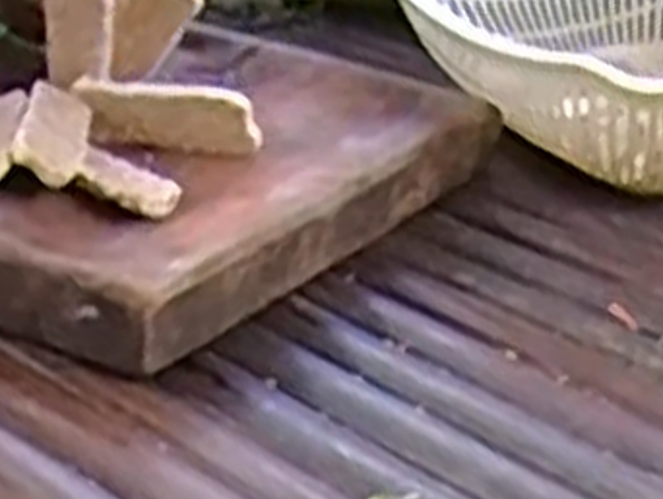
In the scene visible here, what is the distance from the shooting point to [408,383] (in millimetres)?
569

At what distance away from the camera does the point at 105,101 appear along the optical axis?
0.691 meters

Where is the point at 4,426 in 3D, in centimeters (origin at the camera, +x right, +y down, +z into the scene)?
(-11.2, 6.0, 50.8)

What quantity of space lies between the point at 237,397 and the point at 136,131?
0.621ft

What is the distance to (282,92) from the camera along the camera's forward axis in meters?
0.765

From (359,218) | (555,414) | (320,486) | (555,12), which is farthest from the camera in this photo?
(555,12)

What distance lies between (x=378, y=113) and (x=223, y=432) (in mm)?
257

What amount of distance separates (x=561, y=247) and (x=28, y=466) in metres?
0.308

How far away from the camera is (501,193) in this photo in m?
0.746

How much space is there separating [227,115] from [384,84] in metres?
0.122

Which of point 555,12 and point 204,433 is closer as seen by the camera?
point 204,433

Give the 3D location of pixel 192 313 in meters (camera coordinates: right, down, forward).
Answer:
(-0.052, 0.024, 0.555)

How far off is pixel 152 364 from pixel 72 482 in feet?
0.239

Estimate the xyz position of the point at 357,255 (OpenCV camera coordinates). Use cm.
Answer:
(1.2, 0.3, 65.8)

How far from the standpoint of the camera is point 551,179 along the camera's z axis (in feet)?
2.507

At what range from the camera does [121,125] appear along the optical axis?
0.694 meters

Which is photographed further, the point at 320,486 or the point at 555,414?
the point at 555,414

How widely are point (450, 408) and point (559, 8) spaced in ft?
1.345

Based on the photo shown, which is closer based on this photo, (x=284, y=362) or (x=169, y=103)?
(x=284, y=362)

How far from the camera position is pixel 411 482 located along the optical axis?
50.6 cm

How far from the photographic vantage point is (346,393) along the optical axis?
559 mm

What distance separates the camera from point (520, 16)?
890 millimetres

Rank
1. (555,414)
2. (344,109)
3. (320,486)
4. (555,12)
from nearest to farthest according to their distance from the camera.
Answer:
(320,486)
(555,414)
(344,109)
(555,12)
